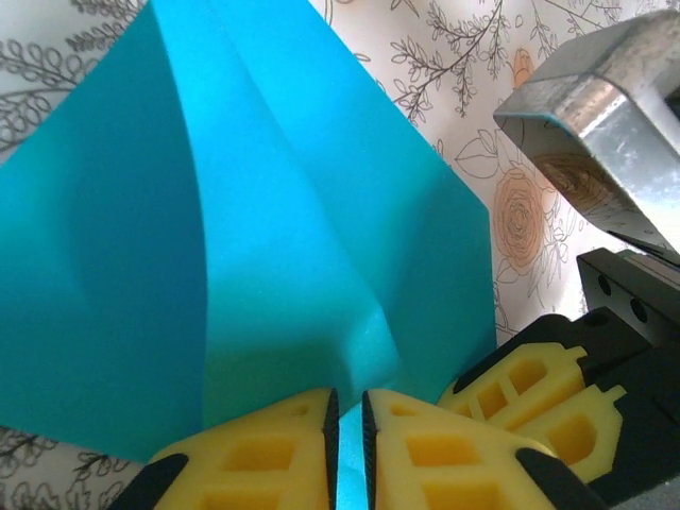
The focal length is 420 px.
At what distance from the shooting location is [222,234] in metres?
0.074

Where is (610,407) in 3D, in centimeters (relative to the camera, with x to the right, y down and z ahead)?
(5.6, 3.2, 8.6)

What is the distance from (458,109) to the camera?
13.3 centimetres

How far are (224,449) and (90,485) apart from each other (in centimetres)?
2.4

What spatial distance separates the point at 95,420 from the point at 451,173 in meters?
0.105

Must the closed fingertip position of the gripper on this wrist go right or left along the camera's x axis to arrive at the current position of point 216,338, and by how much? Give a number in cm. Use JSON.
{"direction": "left", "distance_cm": 2.5}

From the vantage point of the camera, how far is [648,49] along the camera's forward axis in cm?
6.1

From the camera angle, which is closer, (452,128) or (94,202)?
(94,202)

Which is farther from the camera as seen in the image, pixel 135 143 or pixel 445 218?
pixel 445 218

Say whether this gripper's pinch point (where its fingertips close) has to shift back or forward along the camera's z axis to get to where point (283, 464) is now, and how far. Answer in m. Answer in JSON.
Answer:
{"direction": "back", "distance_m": 0.024}

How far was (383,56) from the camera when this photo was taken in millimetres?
111

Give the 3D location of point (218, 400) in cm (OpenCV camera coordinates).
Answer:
(-2.3, 2.7, 7.7)

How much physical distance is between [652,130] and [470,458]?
2.30 inches

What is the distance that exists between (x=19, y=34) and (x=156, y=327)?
0.162 feet

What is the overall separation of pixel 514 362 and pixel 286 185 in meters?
0.081

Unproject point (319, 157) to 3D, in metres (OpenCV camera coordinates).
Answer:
(-0.006, -0.023, 0.096)

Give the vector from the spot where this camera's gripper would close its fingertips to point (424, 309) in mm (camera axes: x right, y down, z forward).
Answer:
(22, -19, 26)

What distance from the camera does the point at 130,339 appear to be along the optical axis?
6.8 cm

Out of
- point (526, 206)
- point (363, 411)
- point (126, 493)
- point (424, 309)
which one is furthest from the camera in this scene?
point (526, 206)

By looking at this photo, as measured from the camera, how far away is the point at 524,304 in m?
0.161

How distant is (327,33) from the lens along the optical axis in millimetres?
95

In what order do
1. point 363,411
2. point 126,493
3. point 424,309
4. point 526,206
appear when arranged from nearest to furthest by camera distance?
point 126,493 < point 363,411 < point 424,309 < point 526,206

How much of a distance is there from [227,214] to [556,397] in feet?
0.284

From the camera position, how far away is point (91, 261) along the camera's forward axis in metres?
0.065

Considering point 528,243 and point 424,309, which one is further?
point 528,243

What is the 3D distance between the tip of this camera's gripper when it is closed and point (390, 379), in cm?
1.6

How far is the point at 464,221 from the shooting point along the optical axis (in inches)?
5.08
